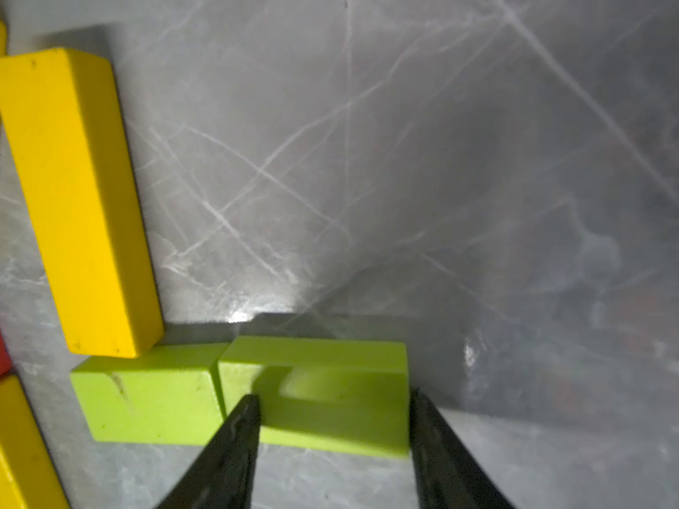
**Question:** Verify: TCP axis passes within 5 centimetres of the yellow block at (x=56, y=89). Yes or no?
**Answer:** no

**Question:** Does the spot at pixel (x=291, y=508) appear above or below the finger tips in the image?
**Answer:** In the image, the spot at pixel (x=291, y=508) is below the finger tips.

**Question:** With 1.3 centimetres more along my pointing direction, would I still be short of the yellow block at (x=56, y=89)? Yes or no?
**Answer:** yes

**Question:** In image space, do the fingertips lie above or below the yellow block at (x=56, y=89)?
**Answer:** The fingertips appear below the yellow block at (x=56, y=89) in the 2D image.

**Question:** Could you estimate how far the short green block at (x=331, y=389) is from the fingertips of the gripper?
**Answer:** I'd put it at 1.1 centimetres.

